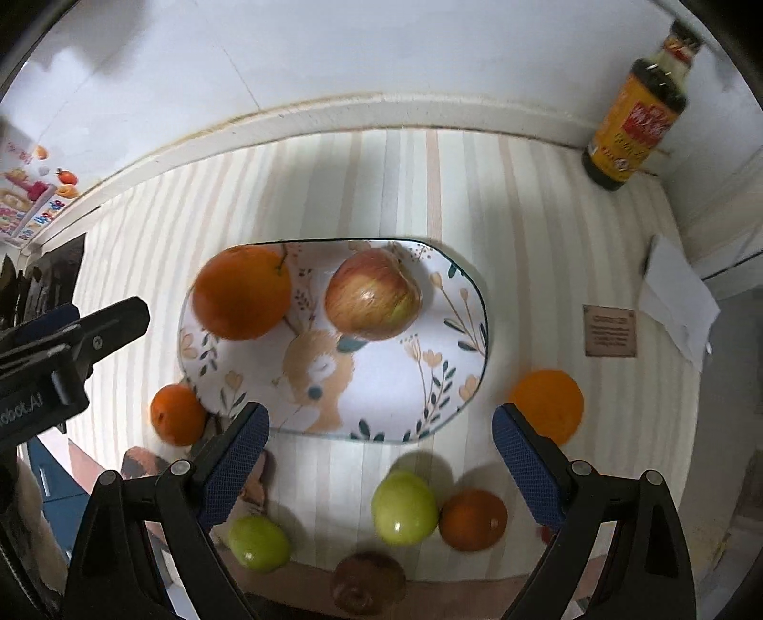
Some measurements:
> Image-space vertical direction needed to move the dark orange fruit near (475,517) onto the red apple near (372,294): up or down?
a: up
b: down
a
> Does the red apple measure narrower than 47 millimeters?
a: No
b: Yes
a
